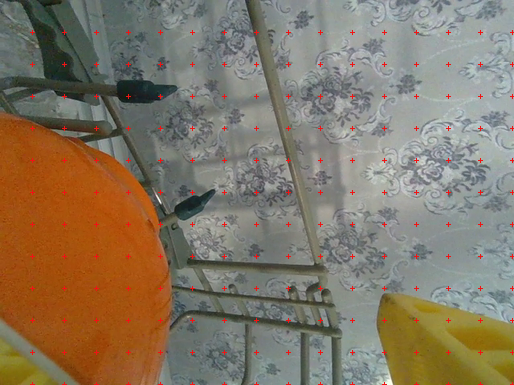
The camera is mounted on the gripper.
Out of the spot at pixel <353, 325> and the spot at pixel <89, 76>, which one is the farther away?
the spot at pixel <353, 325>

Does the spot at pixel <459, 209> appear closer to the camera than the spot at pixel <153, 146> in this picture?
Yes.

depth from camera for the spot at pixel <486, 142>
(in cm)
About 19.3 cm.

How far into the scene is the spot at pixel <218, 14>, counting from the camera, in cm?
I'd estimate 24.8 cm.

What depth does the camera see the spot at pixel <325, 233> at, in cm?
It's roughly 24.6 cm from the lens.

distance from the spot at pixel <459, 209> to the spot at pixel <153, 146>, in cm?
The distance is about 25.6 cm.

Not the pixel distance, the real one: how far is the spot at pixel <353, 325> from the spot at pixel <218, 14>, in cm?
Roughly 27.1 cm in a straight line.

